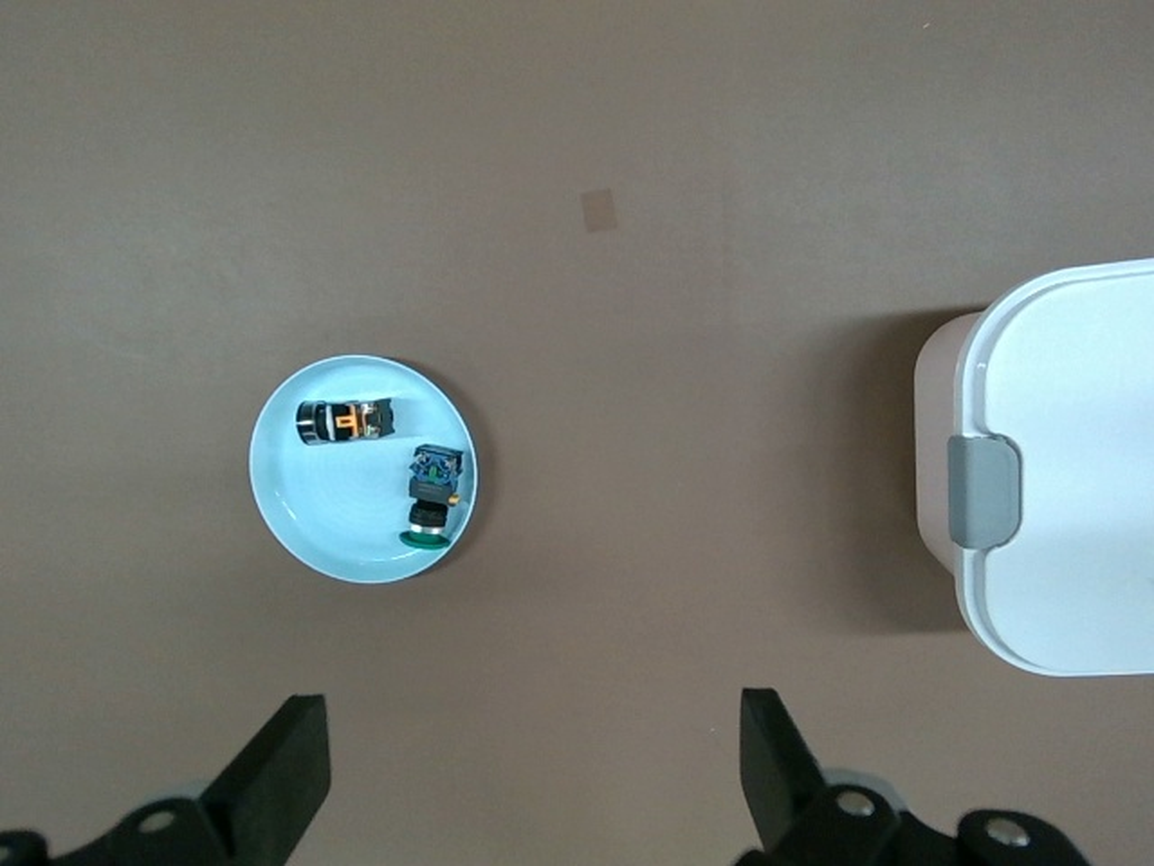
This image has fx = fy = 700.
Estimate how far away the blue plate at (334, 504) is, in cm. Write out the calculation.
True span: about 18.5 cm
Opposite edges: (249, 469), (476, 469)
Span in the image = 476 - 249 = 227 px
Depth = focal length * true span / span in the image = 700 * 18.5 / 227 = 57.0 cm
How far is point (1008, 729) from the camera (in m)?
0.574
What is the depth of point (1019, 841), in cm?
9.2
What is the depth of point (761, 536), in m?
0.561
